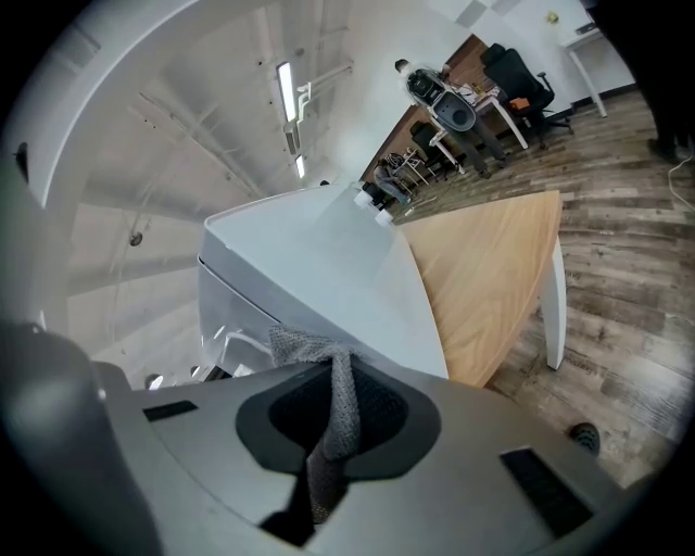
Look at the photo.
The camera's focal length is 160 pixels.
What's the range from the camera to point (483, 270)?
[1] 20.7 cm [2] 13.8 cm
1
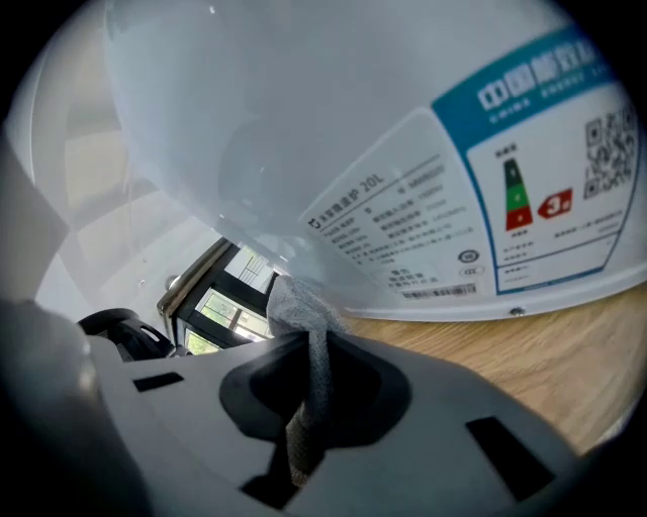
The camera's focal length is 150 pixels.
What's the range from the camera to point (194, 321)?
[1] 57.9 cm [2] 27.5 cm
2
